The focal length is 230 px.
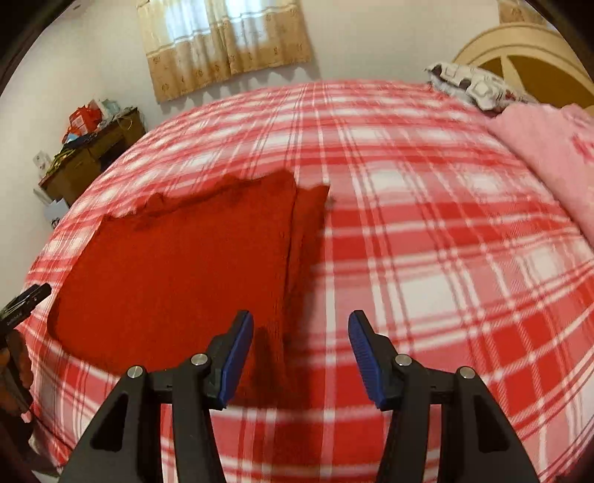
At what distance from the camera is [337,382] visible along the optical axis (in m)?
0.132

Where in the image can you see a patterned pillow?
(472,86)

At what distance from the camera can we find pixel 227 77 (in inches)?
54.26

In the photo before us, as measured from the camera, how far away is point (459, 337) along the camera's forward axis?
0.421 feet

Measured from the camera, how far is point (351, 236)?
0.216 meters

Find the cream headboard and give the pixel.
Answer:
[520, 41]

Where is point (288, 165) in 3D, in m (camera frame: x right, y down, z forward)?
(-0.016, -0.131, 0.312)

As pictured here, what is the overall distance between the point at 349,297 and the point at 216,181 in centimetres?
26.6

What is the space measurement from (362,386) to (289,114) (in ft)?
1.933

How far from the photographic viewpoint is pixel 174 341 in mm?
161

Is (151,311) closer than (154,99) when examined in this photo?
Yes

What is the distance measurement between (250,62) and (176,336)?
6.655 ft

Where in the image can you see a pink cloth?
(550,156)

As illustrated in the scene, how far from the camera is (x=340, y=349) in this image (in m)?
0.148

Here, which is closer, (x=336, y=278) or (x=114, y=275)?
(x=336, y=278)

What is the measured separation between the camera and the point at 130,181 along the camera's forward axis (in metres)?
0.449

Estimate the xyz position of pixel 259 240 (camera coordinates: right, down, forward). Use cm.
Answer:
(-3.7, -1.5, 21.1)

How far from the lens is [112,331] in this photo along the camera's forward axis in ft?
0.569

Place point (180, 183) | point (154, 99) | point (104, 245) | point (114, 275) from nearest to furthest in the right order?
point (114, 275), point (104, 245), point (180, 183), point (154, 99)

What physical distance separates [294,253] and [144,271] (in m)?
0.179
